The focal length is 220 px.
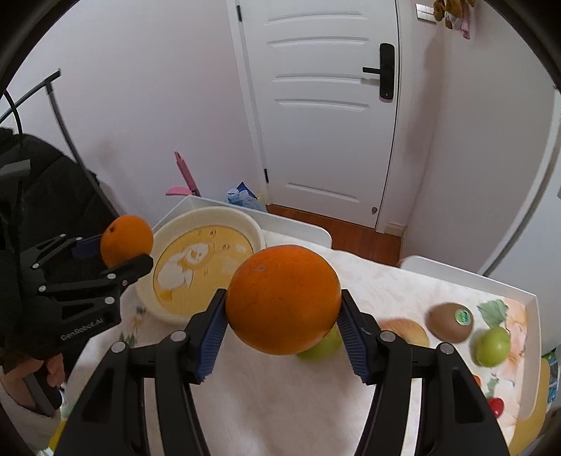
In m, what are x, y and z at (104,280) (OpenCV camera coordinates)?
(-0.122, 0.028, 0.110)

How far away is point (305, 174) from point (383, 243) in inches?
25.25

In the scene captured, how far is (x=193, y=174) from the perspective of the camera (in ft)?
2.999

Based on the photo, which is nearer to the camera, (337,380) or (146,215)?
(337,380)

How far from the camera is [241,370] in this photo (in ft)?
0.652

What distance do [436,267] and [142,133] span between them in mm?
910

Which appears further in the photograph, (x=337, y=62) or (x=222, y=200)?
(x=222, y=200)

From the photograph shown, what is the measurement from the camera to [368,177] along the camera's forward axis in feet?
3.521

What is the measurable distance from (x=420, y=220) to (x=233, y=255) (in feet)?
2.933

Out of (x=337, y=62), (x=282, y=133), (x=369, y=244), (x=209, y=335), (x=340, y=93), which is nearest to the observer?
(x=209, y=335)

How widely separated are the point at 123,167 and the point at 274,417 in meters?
0.819

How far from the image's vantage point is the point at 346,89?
2.552ft

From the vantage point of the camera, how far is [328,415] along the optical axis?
6.15 inches

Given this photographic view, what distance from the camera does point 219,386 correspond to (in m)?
0.186

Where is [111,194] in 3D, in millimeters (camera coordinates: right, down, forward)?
(-593, -158, 569)

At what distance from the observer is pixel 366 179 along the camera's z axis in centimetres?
108.4

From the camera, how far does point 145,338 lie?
0.226 m

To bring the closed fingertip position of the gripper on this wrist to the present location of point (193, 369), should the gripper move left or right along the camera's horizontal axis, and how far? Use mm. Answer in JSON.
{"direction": "left", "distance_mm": 32}

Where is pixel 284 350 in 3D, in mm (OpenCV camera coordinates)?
(2, 53, 93)

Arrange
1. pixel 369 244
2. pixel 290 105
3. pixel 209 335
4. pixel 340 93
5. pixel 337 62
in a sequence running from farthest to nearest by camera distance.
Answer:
1. pixel 369 244
2. pixel 290 105
3. pixel 340 93
4. pixel 337 62
5. pixel 209 335

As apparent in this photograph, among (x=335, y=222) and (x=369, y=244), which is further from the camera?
(x=335, y=222)

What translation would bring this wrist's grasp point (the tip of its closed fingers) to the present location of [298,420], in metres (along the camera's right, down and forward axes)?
(0.017, 0.142, 0.027)

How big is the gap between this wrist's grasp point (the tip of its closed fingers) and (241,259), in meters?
0.178

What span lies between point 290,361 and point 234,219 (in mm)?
222

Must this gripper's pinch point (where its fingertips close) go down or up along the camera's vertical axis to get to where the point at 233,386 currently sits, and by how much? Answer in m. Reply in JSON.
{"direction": "down", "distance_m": 0.120}

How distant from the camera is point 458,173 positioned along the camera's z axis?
1.427 ft

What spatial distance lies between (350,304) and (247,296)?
4.9 cm
